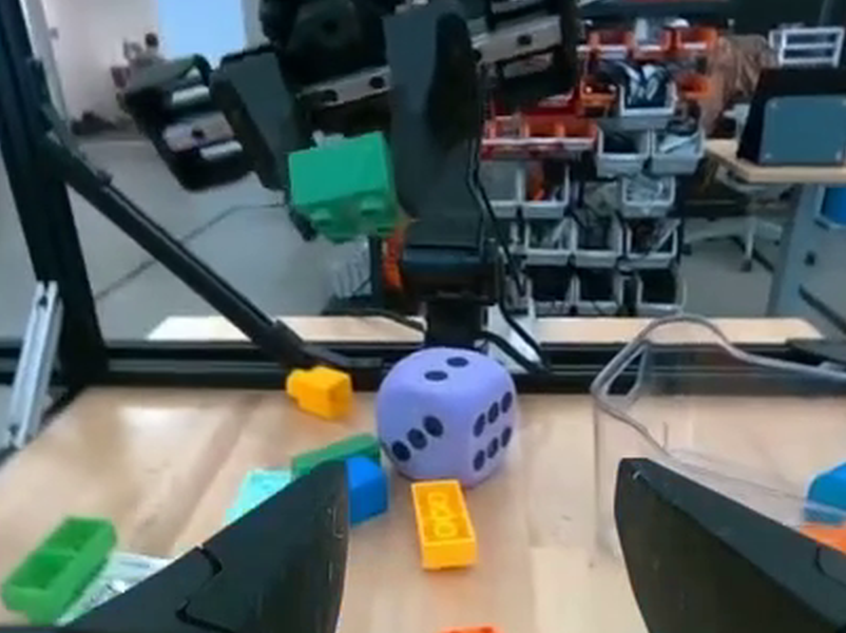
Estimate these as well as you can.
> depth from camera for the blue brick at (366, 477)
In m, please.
0.459
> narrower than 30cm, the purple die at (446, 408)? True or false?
true
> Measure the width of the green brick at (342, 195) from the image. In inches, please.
1.4
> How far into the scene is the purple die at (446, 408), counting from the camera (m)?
0.466
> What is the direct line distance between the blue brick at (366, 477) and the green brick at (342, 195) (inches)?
10.6
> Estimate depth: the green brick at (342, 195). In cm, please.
22.4
